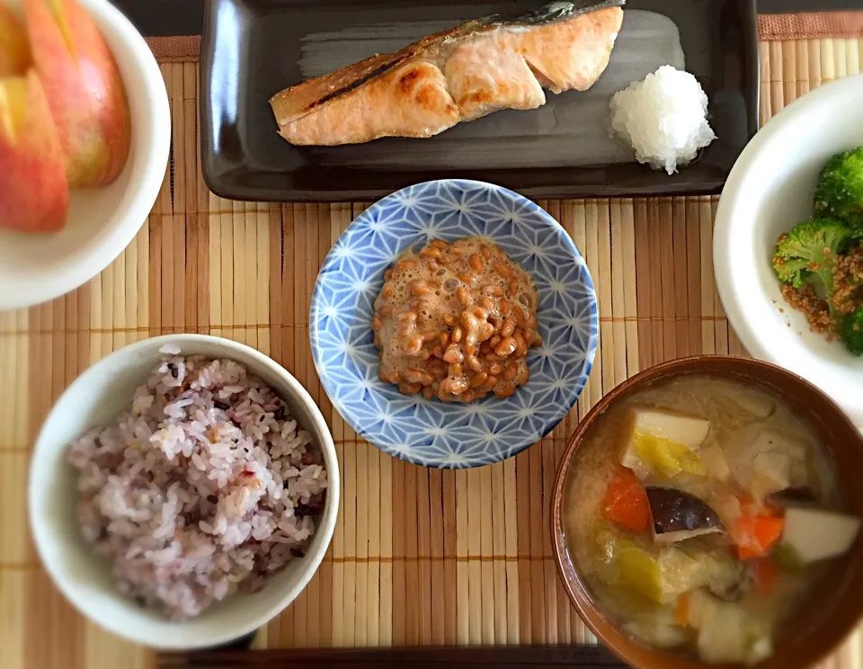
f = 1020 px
Hey, how wide's the blue patterned bowl at (436, 417)? Answer: about 0.12 m
Do you know how wide the carrot piece in soup at (627, 502) is? Answer: about 0.02 m
Distance of the tofu cube in soup at (662, 443) from the lens? Answer: about 0.39 m
Do you know how wide the white rice bowl at (182, 491) is? Answer: about 0.11 m
For my lab report, what is the width of the tofu cube in soup at (662, 443)? Answer: about 0.03 m
Let me know the depth of the white ceramic bowl at (95, 569). Answer: about 0.36 m
How far into the scene is the carrot piece in soup at (627, 502), counting from the camera? Answer: about 0.39 m
